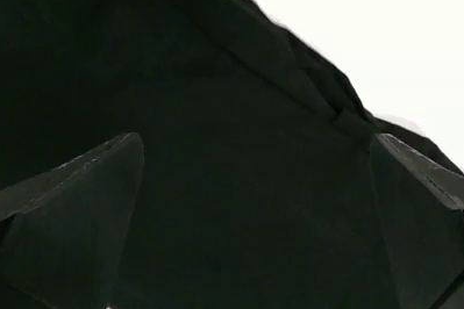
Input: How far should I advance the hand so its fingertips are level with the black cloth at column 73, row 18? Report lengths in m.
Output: Roughly 0.132 metres.
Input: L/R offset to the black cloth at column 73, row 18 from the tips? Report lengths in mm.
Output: Around 121 millimetres to the left.
